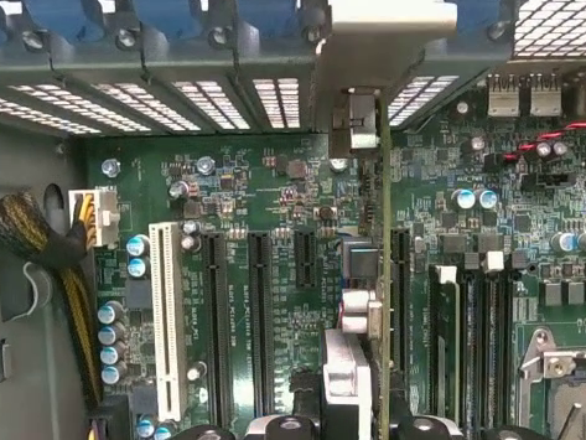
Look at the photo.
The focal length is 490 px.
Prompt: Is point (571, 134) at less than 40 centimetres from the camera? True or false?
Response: true

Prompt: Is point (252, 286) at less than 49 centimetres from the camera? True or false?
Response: true

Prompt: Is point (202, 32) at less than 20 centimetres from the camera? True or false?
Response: true

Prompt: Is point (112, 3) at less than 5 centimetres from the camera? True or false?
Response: false

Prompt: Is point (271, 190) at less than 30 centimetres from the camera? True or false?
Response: true

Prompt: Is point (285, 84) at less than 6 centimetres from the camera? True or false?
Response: false

